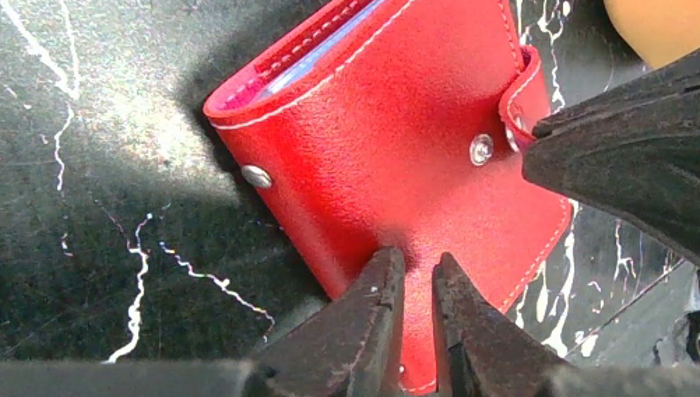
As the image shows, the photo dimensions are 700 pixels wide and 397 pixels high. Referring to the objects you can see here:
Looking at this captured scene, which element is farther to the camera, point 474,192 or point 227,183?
point 474,192

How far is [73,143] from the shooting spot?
11.2cm

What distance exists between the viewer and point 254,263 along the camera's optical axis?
14.2 centimetres

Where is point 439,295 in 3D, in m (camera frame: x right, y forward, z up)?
(0.017, 0.113, -0.018)

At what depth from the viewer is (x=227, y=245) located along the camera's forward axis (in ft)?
0.446

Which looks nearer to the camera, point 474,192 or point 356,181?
point 356,181

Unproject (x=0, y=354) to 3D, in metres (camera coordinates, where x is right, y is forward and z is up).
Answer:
(-0.061, 0.114, -0.027)

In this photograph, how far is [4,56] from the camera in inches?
4.04

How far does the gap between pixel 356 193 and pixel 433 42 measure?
0.122ft

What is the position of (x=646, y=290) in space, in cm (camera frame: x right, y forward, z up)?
(15.3, 29.5, -4.7)

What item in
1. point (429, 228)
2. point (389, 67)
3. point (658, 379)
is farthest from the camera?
point (429, 228)

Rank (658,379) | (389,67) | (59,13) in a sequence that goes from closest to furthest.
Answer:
(658,379) → (59,13) → (389,67)

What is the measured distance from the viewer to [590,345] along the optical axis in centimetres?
26.7

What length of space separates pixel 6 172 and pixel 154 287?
3.5 centimetres

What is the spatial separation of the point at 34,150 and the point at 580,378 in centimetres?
10.2

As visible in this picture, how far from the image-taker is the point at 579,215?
231 millimetres

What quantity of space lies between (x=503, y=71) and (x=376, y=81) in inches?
1.69

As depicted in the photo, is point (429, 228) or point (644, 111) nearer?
point (644, 111)

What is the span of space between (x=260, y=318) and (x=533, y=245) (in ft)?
0.280

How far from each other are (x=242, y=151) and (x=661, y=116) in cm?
8.3

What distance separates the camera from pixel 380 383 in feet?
0.334

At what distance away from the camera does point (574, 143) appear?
0.133m

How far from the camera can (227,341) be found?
0.466 ft
